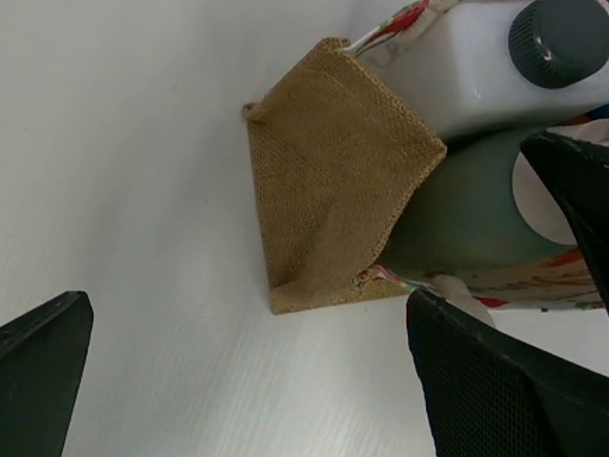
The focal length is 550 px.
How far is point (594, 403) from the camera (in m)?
0.07
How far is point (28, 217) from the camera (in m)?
0.34
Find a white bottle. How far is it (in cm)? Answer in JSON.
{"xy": [502, 64], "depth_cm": 21.3}
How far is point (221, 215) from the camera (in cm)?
36.0
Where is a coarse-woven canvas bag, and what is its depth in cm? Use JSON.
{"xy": [342, 153], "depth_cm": 28.7}
